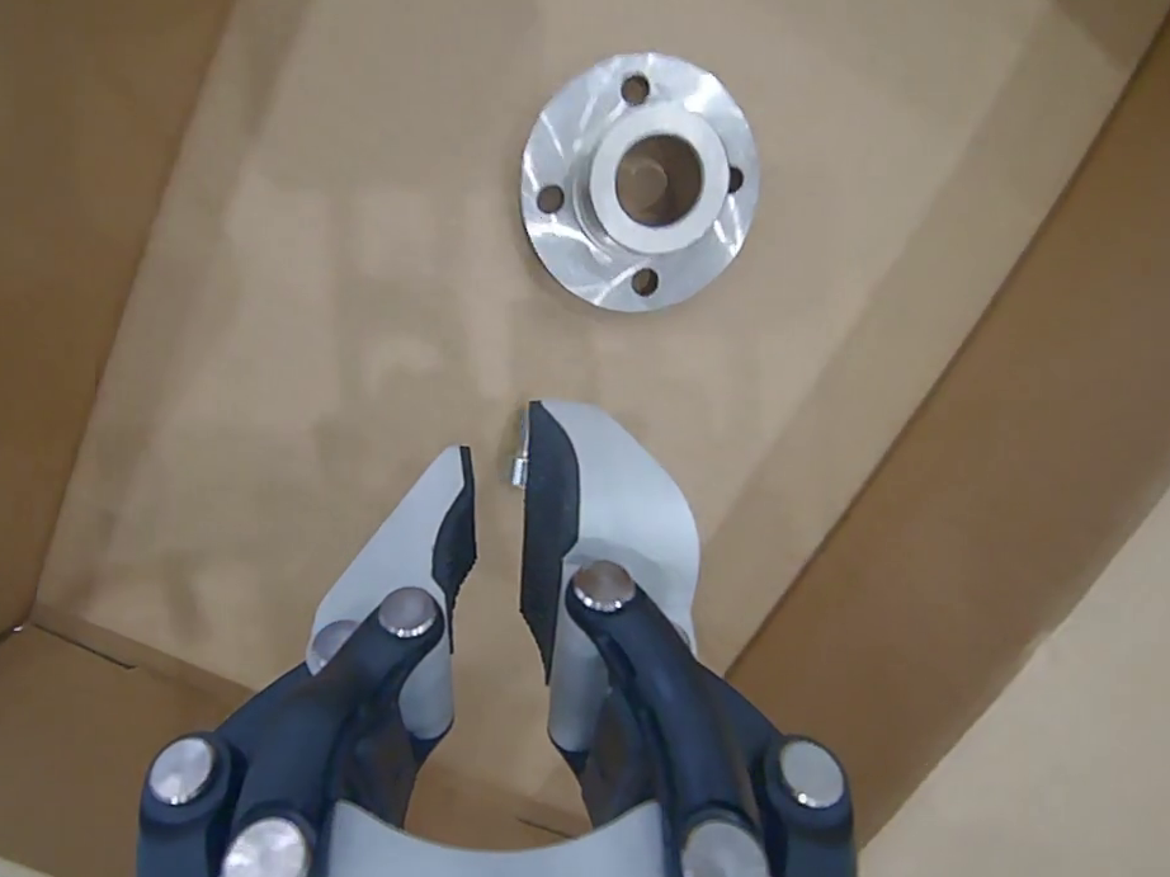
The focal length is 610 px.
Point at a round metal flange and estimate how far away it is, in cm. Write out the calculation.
Location: (640, 175)
Edges: (639, 53), (639, 310)
Apparent size = 310 - 53 = 257 px
True size ≈ 5.8 cm
Depth = focal length * true size / apparent size = 610 * 5.8 / 257 = 13.8 cm
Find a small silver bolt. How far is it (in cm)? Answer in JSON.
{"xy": [268, 859], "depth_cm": 5.5}
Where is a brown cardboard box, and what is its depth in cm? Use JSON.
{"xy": [212, 264], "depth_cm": 15.2}
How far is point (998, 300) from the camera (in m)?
0.157
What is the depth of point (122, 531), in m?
0.172
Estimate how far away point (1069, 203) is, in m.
0.148
